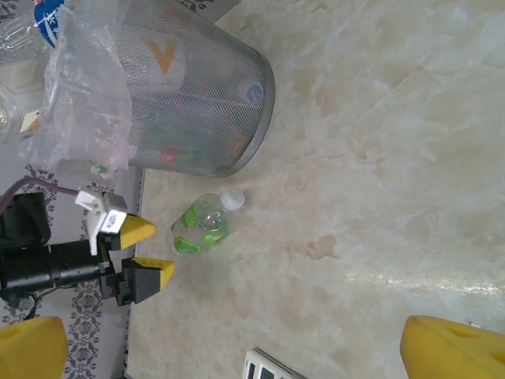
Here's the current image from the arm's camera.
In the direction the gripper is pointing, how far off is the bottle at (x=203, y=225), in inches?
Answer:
around 14.4 inches
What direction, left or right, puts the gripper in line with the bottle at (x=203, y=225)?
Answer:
left
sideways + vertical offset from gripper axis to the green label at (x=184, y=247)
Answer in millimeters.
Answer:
73 millimeters to the left, 219 millimeters down
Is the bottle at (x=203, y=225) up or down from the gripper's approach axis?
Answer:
down
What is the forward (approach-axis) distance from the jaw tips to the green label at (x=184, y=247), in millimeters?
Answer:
around 380 millimeters
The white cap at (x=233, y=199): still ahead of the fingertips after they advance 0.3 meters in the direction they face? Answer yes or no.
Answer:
yes
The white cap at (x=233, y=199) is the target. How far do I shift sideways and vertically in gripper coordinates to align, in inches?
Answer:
0.1 inches to the right, 5.0 inches down
